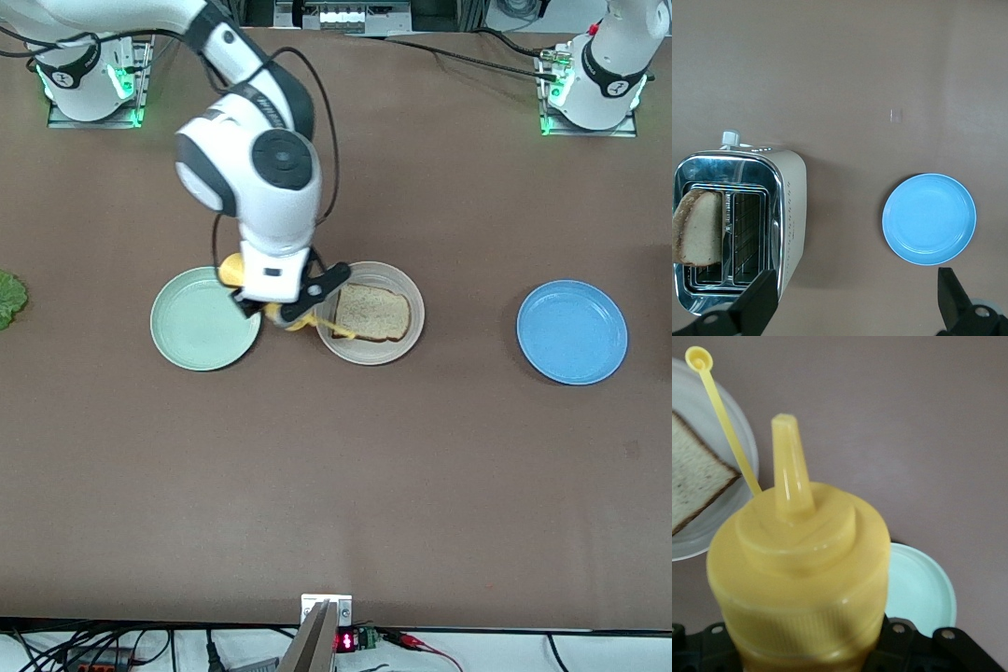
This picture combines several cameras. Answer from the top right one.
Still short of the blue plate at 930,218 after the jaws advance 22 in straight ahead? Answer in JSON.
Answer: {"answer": false}
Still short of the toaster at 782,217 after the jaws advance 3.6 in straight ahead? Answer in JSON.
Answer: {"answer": true}
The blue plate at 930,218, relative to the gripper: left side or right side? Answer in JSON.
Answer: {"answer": "right"}
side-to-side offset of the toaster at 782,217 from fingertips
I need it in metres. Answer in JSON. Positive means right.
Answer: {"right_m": -0.125}
